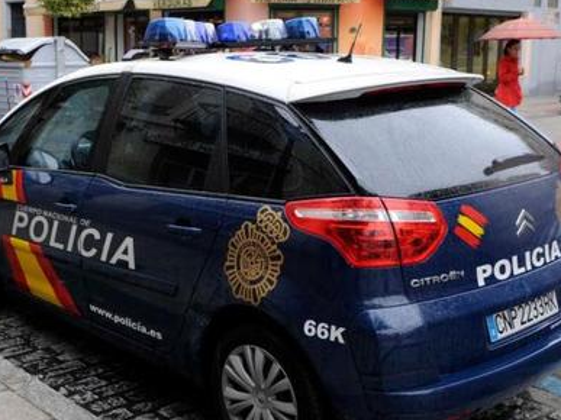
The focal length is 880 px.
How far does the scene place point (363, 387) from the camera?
3.15 metres

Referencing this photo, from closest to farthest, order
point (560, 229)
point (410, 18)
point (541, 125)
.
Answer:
point (560, 229) < point (541, 125) < point (410, 18)

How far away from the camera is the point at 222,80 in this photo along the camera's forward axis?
376cm

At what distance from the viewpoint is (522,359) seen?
3.50 m

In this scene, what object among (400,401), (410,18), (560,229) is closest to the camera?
(400,401)

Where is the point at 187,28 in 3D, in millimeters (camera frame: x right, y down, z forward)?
(-543, -1066, 5081)

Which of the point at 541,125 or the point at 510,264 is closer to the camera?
the point at 510,264

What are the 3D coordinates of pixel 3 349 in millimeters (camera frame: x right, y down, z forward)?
(-1582, 801, 4931)

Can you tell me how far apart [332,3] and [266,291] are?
57.9 ft

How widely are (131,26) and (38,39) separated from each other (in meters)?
5.60

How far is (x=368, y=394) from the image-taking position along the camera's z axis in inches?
124

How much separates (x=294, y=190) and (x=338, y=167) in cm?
19

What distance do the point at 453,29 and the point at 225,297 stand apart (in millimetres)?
20897

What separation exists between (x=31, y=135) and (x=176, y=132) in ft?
4.41

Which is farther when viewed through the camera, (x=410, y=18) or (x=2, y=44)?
(x=410, y=18)

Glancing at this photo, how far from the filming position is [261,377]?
350cm

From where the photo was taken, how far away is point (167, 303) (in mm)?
3837

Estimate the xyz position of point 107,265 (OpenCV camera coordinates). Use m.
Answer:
(-0.82, 0.27, 4.14)

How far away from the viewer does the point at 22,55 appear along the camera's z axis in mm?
16680

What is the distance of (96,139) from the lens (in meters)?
4.34

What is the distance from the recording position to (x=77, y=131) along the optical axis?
454 cm

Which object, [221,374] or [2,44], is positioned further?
[2,44]

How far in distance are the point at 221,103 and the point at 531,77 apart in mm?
23294
